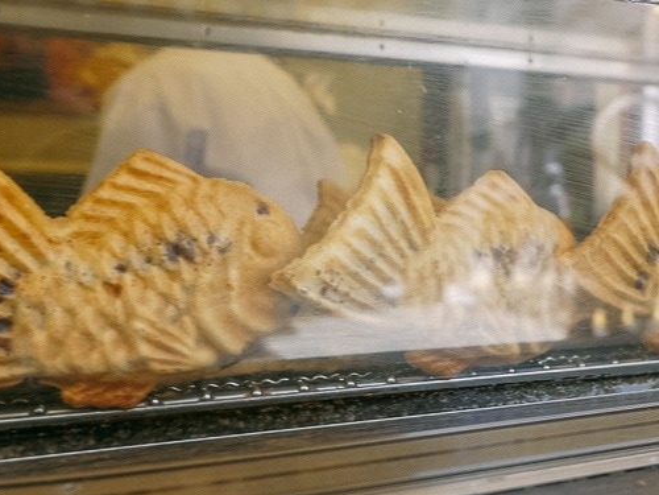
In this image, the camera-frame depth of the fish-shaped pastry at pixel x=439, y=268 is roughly 45.9cm.
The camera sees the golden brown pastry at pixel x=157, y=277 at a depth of 42.2cm.
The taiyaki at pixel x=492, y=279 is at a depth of 47.4cm.
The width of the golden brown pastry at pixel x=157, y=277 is 8.2cm.
